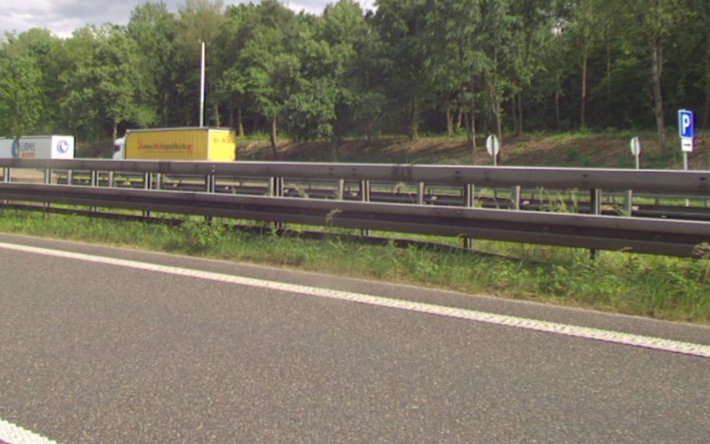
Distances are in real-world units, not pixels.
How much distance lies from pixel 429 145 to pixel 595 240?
198 ft

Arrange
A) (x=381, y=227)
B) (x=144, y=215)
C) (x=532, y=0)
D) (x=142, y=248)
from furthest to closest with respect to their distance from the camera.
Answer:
1. (x=532, y=0)
2. (x=144, y=215)
3. (x=142, y=248)
4. (x=381, y=227)

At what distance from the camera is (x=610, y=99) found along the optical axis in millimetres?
69818

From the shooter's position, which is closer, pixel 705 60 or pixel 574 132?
pixel 705 60

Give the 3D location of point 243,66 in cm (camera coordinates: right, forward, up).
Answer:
(-1033, 7262, 1395)

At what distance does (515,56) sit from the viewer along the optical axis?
2275 inches

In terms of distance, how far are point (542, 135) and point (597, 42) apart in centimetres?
849

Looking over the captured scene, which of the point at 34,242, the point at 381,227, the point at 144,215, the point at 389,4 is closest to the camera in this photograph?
the point at 381,227

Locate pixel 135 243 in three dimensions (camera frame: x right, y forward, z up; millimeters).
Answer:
(-3015, 10772, -288)

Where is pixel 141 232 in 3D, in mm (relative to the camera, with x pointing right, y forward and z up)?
(-2945, 10823, -140)

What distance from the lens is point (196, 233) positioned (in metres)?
10.1

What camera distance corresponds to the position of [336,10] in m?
61.4

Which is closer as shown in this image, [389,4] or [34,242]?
[34,242]

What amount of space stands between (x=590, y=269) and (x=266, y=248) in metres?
3.69

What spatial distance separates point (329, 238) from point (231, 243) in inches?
55.6

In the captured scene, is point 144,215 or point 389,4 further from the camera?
point 389,4

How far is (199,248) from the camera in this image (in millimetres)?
9964

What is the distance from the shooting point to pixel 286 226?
10.4 m

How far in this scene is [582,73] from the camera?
71353 millimetres

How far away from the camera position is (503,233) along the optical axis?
817 cm

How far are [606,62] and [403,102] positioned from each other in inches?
841

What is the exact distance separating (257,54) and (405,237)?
64.7m

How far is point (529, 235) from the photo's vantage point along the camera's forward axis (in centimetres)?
805
